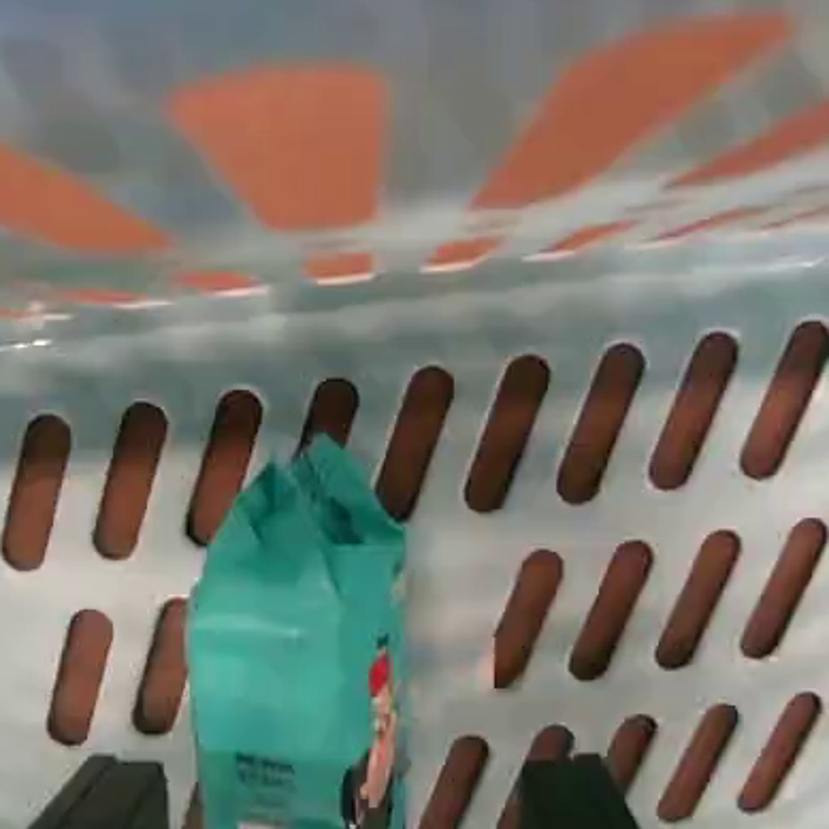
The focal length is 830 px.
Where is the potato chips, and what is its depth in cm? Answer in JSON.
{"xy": [301, 708], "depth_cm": 15.6}
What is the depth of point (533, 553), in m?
0.196
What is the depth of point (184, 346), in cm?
17.7
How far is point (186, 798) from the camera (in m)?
0.210
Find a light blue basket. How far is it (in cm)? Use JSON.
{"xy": [706, 493], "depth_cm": 19.3}
